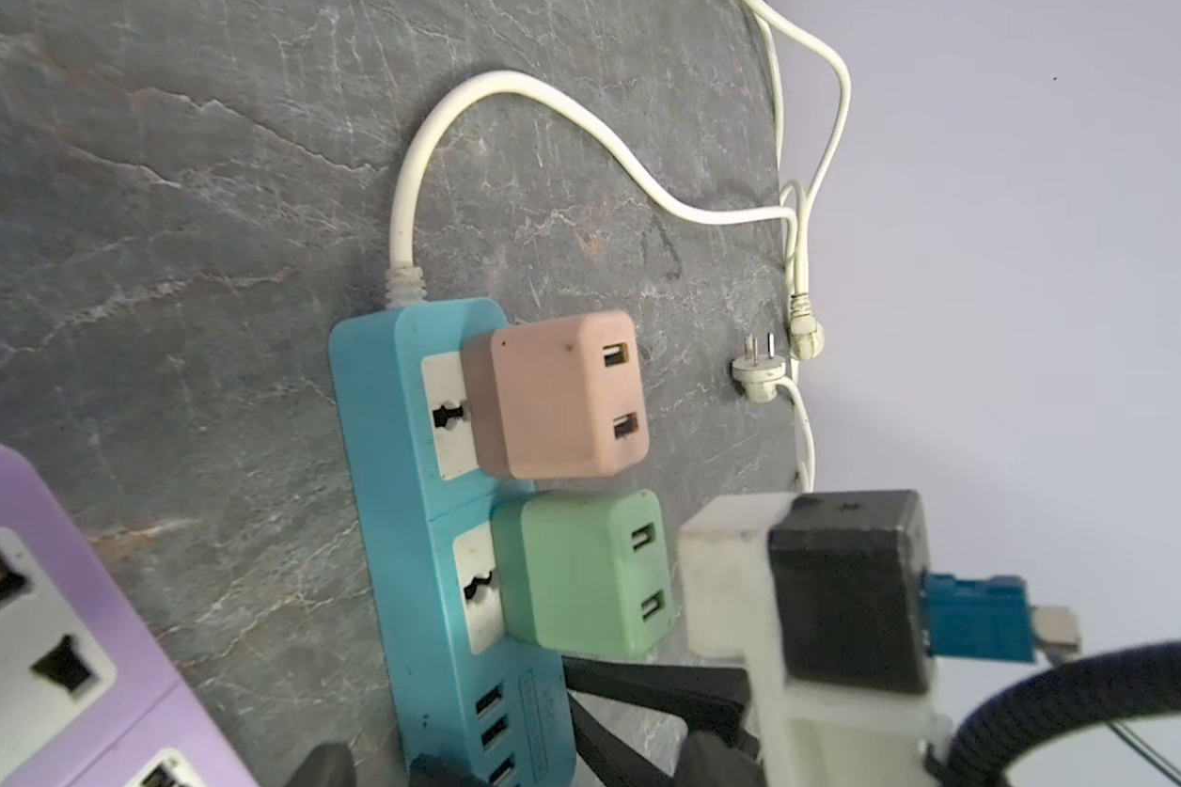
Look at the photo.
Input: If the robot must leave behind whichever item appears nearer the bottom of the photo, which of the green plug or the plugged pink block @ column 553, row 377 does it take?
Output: the plugged pink block
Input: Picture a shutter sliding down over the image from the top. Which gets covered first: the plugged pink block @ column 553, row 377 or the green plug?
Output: the plugged pink block
